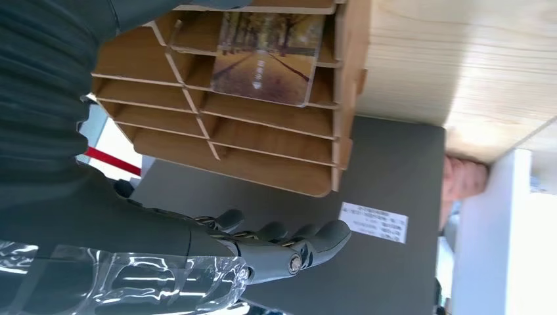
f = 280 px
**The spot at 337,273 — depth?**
28.2 centimetres

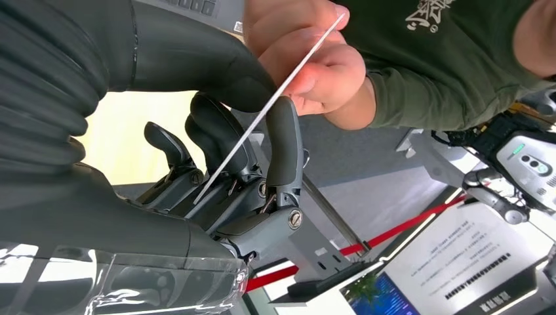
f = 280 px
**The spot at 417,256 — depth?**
596.8 centimetres

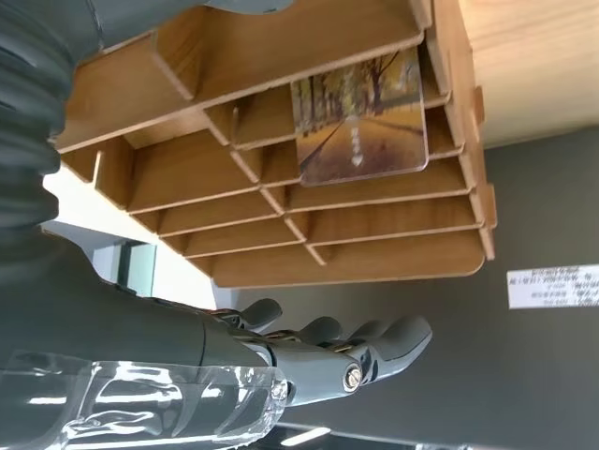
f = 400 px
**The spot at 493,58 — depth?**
27.1 centimetres

